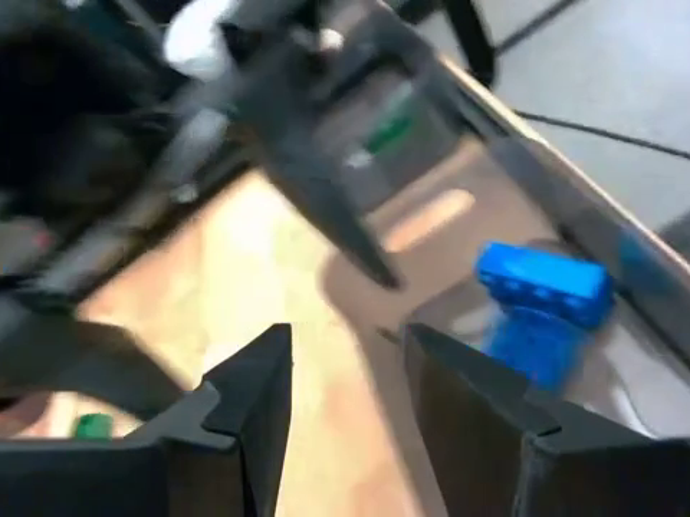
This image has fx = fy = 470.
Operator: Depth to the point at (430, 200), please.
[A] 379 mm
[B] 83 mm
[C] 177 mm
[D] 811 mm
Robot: A
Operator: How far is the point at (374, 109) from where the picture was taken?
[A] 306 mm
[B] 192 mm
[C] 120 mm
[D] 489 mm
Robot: D
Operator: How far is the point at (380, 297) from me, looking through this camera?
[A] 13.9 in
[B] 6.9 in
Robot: A
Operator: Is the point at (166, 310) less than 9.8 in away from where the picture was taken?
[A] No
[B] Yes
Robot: A
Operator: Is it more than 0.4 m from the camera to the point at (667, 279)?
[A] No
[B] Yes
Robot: A
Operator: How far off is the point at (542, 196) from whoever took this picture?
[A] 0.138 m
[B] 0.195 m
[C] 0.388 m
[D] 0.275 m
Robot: D
